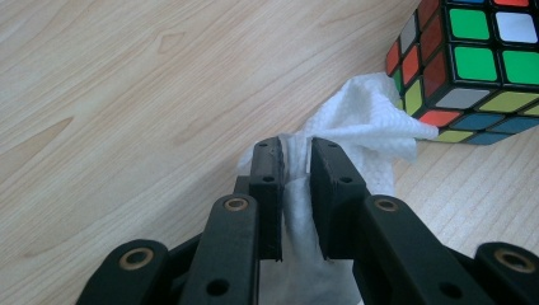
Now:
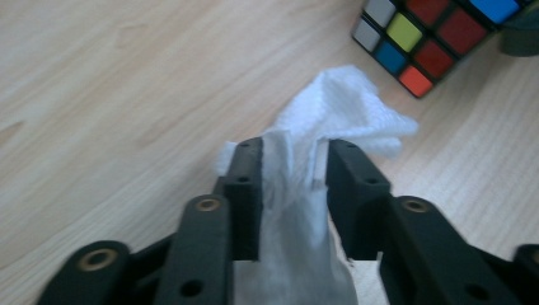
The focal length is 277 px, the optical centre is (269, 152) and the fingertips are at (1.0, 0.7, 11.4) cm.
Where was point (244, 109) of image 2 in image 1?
[274, 113]
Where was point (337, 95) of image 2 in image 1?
[355, 98]
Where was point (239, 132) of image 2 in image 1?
[269, 134]
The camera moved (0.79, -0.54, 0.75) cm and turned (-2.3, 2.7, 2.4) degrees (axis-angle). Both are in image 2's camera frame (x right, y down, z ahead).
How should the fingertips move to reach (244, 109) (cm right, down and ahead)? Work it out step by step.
Match in image 1: (274, 113)
Lens distortion: small
Corrected for the turn = (274, 113) rotated by (2.3, -2.7, -2.4) degrees = (259, 102)
Disparity in x = 259 - 244 = 15 px
Pixels from centre = 259 - 269 = -10 px
Depth = (focal length * move right - pixels from centre * move ahead) / disparity = (277 * 0.79 - (-10) * 0.75) / 15 = (218.83 - (-7.5)) / 15 = 226.33 / 15 = 15.1 cm
Right of the camera = (x - centre x) * depth / focal length = (244 - 269) * 15.1 / 277 = -1.4 cm
Down from the camera = (y - centre y) * depth / focal length = (109 - 152) * 15.1 / 277 = -2.3 cm
From the fingertips = (right, down, depth) - fingertips = (-1.4, -2.3, 15.1) - (1.0, 0.7, 11.4) = (-2.4, -3.0, 3.7) cm
Between the fingers? no
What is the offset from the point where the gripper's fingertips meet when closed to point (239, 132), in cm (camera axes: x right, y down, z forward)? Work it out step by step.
Match in image 1: (269, 134)
Lens distortion: small
Corrected for the turn = (269, 134) rotated by (2.3, -2.7, -2.4) degrees = (255, 123)
Disparity in x = 255 - 239 = 16 px
Pixels from centre = 255 - 269 = -14 px
Depth = (focal length * move right - pixels from centre * move ahead) / disparity = (277 * 0.79 - (-14) * 0.75) / 16 = (218.83 - (-10.5)) / 16 = 229.33 / 16 = 14.3 cm
Right of the camera = (x - centre x) * depth / focal length = (239 - 269) * 14.3 / 277 = -1.5 cm
Down from the camera = (y - centre y) * depth / focal length = (132 - 152) * 14.3 / 277 = -1.0 cm
From the fingertips = (right, down, depth) - fingertips = (-1.5, -1.0, 14.3) - (1.0, 0.7, 11.4) = (-2.5, -1.7, 2.9) cm
Between the fingers? no
